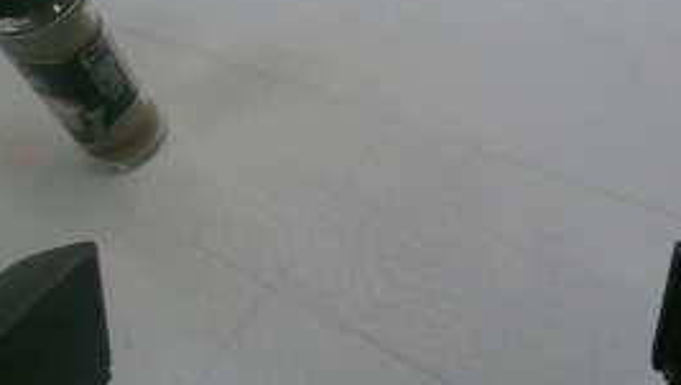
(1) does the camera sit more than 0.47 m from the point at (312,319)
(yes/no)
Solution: no
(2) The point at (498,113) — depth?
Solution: approx. 0.238 m
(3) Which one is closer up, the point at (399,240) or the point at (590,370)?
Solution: the point at (590,370)
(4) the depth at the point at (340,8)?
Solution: approx. 0.297 m
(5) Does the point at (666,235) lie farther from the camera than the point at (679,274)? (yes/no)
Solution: yes
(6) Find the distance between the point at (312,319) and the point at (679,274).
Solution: approx. 0.129 m
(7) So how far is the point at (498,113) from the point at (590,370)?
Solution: approx. 0.112 m
